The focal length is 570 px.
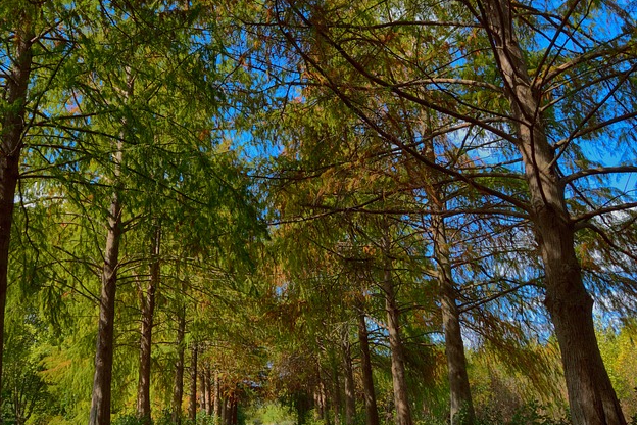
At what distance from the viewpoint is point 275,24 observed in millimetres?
5931

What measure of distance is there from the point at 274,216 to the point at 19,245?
420 cm

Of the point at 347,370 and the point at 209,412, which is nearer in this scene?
the point at 347,370

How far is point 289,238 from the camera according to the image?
8.37 m

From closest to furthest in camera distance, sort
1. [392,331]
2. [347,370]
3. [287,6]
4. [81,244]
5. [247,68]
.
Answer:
[287,6] < [247,68] < [81,244] < [392,331] < [347,370]

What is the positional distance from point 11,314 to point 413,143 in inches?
305

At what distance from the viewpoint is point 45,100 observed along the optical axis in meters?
7.49

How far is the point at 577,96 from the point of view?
7.77 m

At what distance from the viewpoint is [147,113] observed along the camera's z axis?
681cm

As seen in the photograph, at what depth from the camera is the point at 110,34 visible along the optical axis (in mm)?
6192

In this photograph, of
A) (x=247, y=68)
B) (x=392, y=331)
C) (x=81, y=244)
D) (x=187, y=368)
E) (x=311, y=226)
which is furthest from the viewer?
(x=187, y=368)

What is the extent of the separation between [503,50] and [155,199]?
468 cm

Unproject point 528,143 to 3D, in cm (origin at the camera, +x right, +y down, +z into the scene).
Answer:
(271, -94, 766)

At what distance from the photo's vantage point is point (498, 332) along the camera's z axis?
12916mm

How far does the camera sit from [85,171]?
798 cm

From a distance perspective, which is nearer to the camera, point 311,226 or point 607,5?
point 607,5

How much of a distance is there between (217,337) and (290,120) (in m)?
15.6

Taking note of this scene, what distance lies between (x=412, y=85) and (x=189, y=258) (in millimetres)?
8173

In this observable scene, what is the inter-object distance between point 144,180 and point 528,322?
8501 millimetres

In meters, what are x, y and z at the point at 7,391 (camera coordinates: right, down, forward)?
(-7.82, 4.43, 14.05)

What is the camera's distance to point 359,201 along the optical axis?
899 cm

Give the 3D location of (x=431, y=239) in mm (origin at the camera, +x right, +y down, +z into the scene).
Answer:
(2450, 533, 13087)
